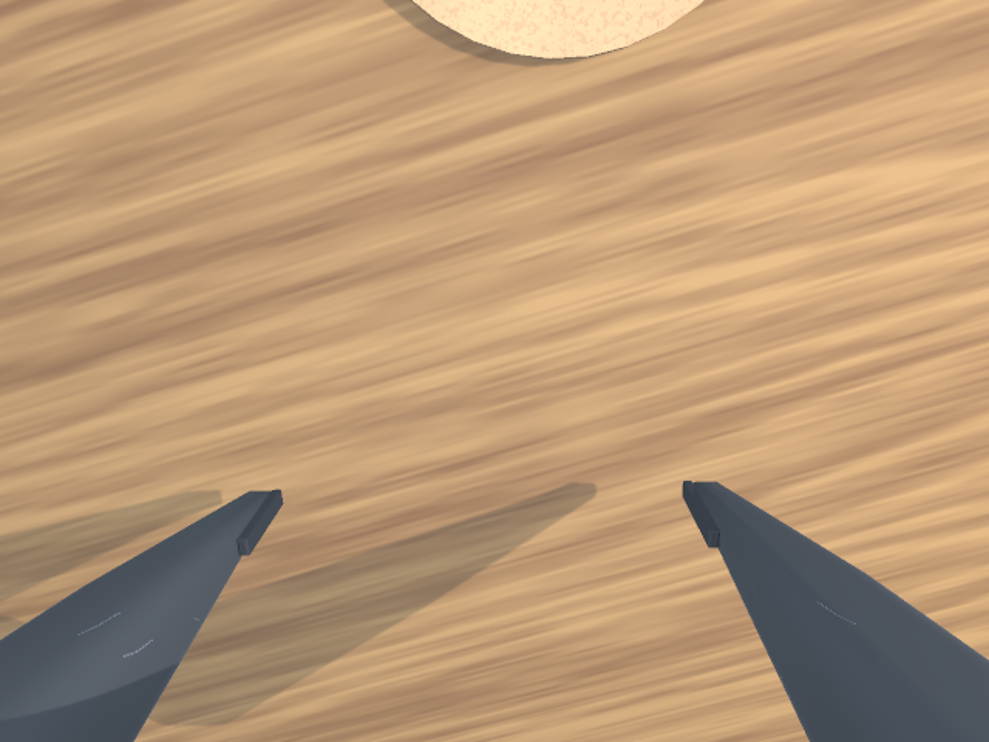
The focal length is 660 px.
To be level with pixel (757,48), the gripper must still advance 2.2 centimetres.
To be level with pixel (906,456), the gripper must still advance 2.6 centimetres.
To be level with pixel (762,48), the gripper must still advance 2.2 centimetres.
